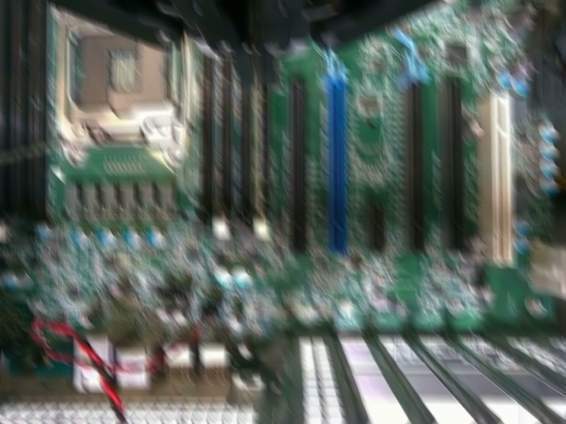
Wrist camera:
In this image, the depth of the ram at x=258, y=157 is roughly 7.4 in.
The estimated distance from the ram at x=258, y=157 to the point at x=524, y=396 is 6.0 in.
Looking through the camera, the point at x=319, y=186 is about 7.5 in away.
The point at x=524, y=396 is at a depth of 4.9 in.
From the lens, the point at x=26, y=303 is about 7.6 in away.
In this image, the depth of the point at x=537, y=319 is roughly 7.3 in.
